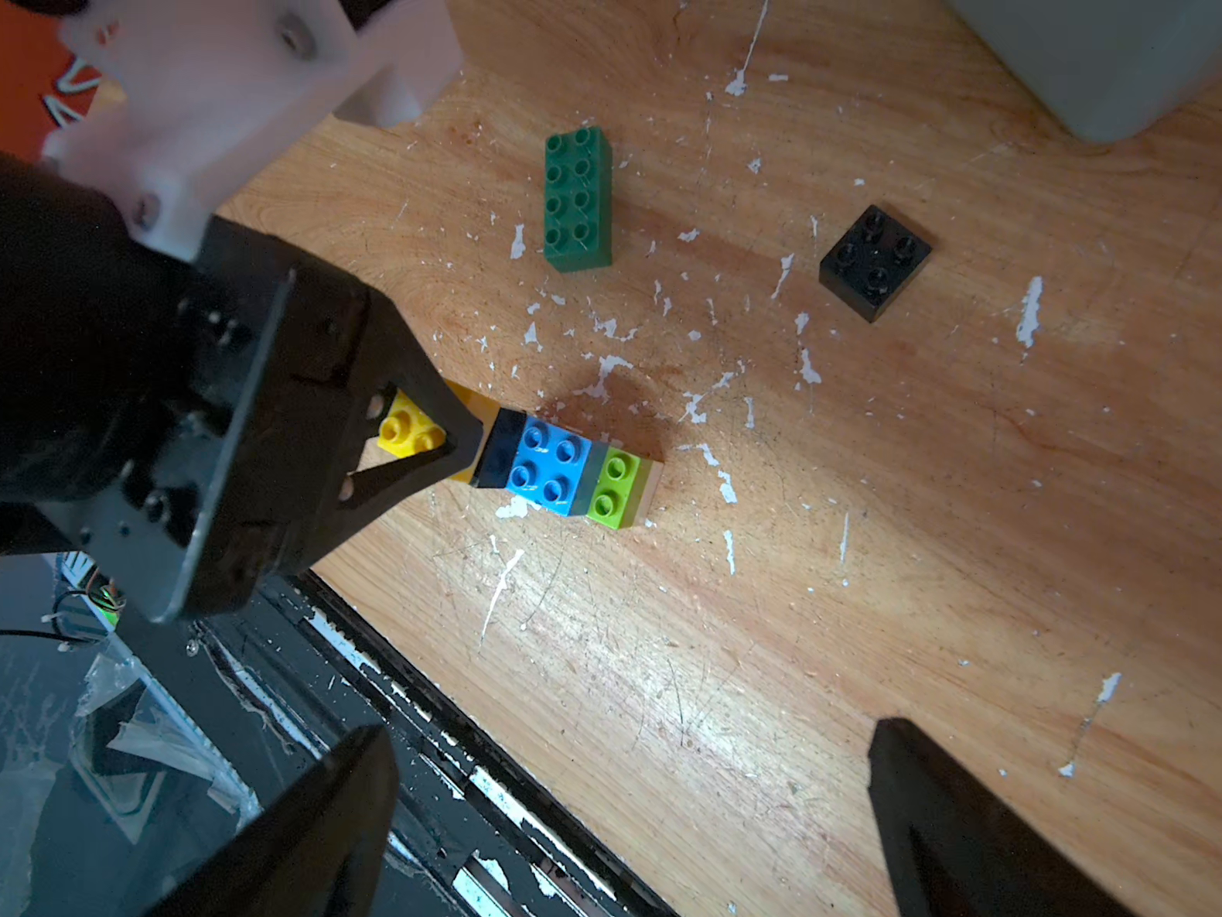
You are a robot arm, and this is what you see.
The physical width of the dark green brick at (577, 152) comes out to 3.5cm.
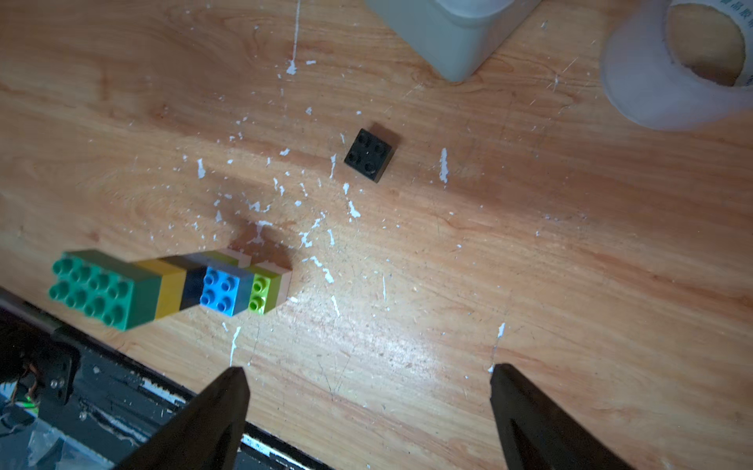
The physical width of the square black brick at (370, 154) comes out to 3.4cm.
